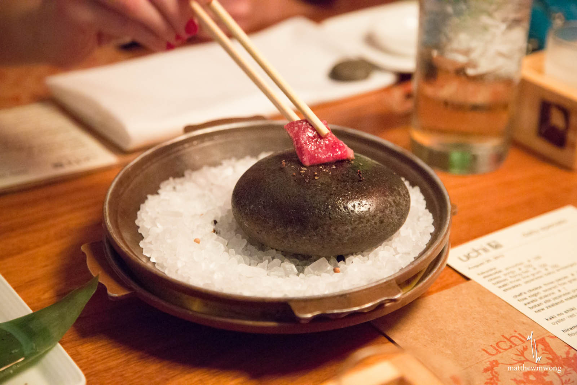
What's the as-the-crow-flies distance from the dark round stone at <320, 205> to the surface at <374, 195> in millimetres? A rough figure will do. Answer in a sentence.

The 3D distance between the dark round stone at <320, 205> and the surface at <374, 195> comes to 32 millimetres.

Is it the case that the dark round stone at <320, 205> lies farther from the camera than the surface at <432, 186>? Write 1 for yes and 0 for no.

0

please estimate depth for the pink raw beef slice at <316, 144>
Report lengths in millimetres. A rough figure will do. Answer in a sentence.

The pink raw beef slice at <316, 144> appears at a camera distance of 461 millimetres.

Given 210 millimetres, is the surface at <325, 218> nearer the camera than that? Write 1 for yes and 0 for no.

0

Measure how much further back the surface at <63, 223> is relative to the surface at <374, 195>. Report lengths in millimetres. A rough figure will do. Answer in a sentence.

How much farther the surface at <63, 223> is than the surface at <374, 195> from the camera: 107 millimetres.

